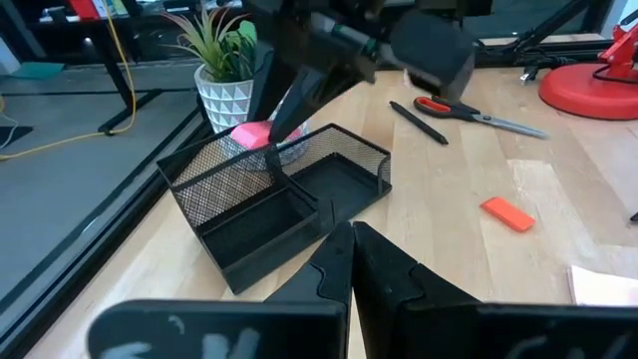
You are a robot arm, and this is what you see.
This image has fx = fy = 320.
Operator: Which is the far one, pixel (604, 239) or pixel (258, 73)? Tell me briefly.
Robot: Farther: pixel (604, 239)
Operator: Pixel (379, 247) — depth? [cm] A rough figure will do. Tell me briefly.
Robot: About 8 cm.
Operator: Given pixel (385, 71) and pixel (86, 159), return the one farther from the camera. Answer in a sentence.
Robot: It would be pixel (86, 159).
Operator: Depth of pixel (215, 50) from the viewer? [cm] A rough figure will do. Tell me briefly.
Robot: 37 cm from the camera.
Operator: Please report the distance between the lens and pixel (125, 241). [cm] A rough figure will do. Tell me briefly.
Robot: Roughly 36 cm from the viewpoint.
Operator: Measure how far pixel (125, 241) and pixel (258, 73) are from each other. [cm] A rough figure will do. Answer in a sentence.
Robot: The distance is about 27 cm.
